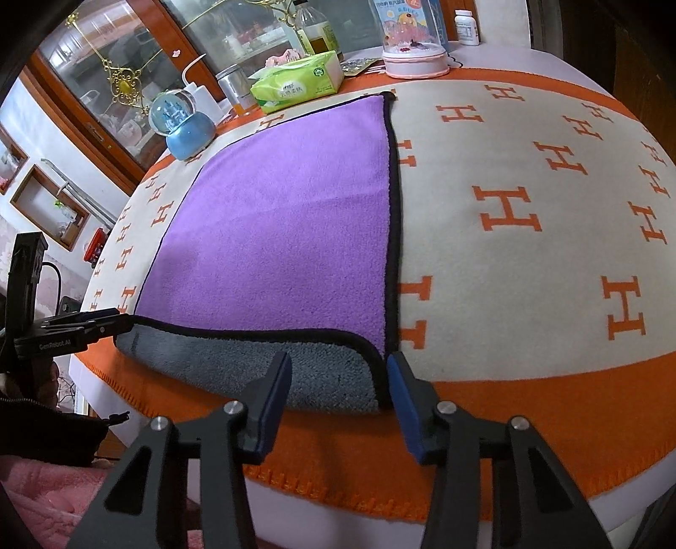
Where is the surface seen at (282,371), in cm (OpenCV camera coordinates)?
(-2.4, 3.4, 10.1)

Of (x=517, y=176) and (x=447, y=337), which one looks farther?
(x=517, y=176)

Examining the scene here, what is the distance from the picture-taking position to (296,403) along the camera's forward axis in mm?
134

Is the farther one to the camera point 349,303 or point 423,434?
point 349,303

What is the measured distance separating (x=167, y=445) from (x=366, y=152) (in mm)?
248

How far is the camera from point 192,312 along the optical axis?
0.200 m

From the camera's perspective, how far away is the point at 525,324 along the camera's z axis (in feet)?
0.391

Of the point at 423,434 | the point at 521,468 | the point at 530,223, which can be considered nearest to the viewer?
the point at 521,468

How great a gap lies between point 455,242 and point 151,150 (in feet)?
5.183

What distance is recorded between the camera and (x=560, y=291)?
0.117 meters

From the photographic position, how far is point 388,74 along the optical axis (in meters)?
0.301

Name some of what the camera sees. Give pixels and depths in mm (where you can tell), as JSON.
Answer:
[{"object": "bottle", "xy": [317, 30]}, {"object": "towel", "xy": [275, 236], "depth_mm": 204}]

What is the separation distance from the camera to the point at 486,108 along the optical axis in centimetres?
20.8

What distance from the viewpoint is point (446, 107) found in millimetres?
225

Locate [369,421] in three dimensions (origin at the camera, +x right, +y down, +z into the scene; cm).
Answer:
(1.6, 7.1, 12.7)

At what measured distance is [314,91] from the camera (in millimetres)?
313

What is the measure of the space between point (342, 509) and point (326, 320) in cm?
11.7

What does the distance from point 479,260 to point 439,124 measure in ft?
0.552
